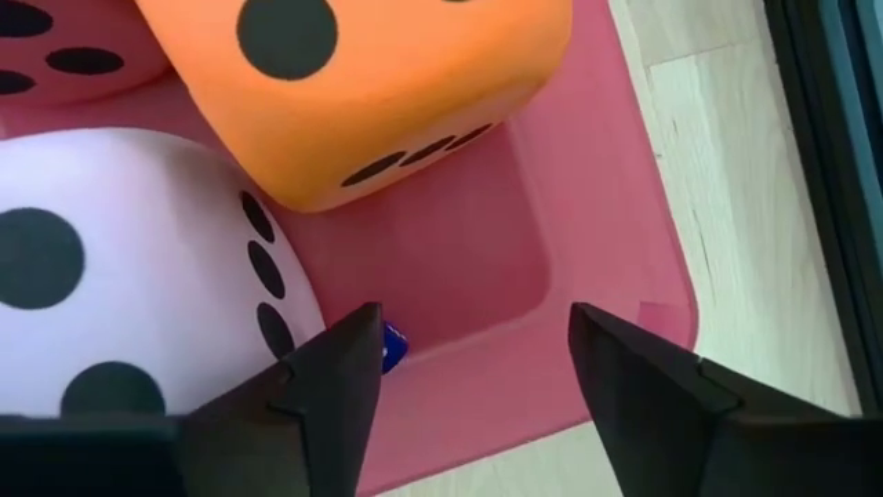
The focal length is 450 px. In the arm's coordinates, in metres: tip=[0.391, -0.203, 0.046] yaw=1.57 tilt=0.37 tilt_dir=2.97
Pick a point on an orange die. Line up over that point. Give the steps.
Orange die: at (373, 83)
Going straight down, the gripper lands at: (459, 298)
Gap right in the picture: about -0.024 m
Gap up in the picture: about 0.046 m
Picture right, in the arm's axes = (cos(yaw), sin(yaw)) = (cos(1.57), sin(1.57)) = (0.001, 1.000)
Picture up, in the arm's axes = (-sin(yaw), cos(yaw)) = (-1.000, 0.001)
Move = gap right * picture right + gap up * picture up = -0.024 * (0.001, 1.000) + 0.046 * (-1.000, 0.001) = (-0.046, -0.024) m
Goal = tip + move = (0.391, -0.203) + (-0.046, -0.024) = (0.345, -0.227) m
Distance to move = sqrt((-0.046)^2 + (-0.024)^2) = 0.052 m
Lined up already (within 0.02 m)? 0.052 >= 0.02, so no
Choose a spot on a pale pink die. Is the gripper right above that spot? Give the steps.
Pale pink die: at (124, 262)
Going straight down, the gripper lands at: (459, 298)
Gap right in the picture: about -0.067 m
Gap up in the picture: about 0.015 m
Picture right, in the arm's axes = (cos(yaw), sin(yaw)) = (cos(1.57), sin(1.57)) = (0.001, 1.000)
Picture up, in the arm's axes = (-sin(yaw), cos(yaw)) = (-1.000, 0.001)
Move = gap right * picture right + gap up * picture up = -0.067 * (0.001, 1.000) + 0.015 * (-1.000, 0.001) = (-0.015, -0.067) m
Goal = tip + move = (0.391, -0.203) + (-0.015, -0.067) = (0.376, -0.270) m
Distance to move = sqrt((-0.015)^2 + (-0.067)^2) = 0.069 m
Lined up (within 0.02 m)? 0.069 >= 0.02, so no
